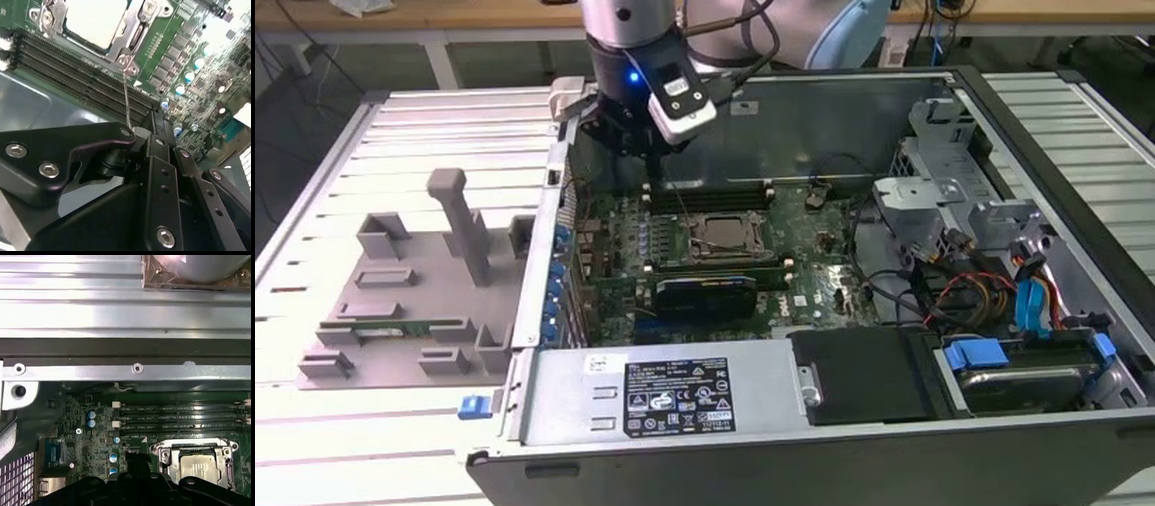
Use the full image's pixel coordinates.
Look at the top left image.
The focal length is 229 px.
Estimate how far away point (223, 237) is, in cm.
7.4
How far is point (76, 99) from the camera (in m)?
0.23
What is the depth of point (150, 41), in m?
0.19
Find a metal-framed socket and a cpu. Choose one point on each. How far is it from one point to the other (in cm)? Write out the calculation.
Metal-framed socket: pixel (132, 34), depth ≈ 18.7 cm
Cpu: pixel (96, 21), depth ≈ 18.1 cm
Difference across the image ≈ 3.0 cm
Depth difference = 18.7 - 18.1 = 0.6 cm
Total distance = √(difference across the image² + depth difference²) = √(3.0² + 0.6²) = 3.1 cm
